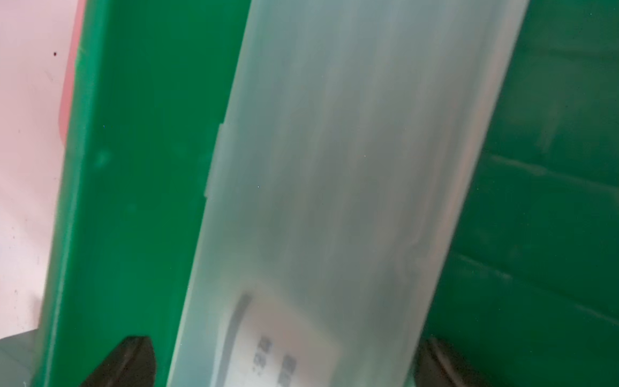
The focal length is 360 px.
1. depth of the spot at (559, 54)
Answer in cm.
8.6
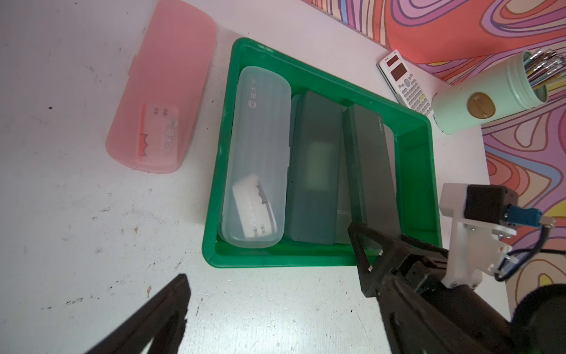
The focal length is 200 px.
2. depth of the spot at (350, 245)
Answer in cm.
27.6
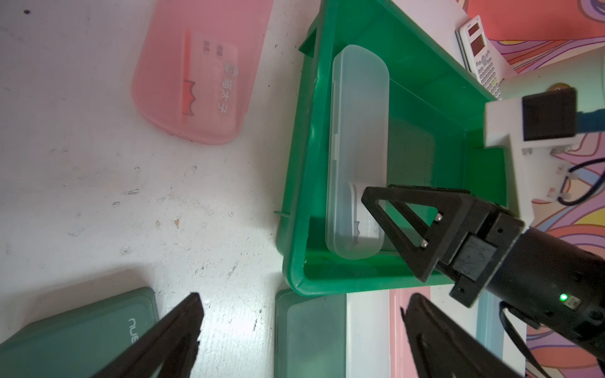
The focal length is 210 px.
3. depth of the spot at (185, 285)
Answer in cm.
16.4
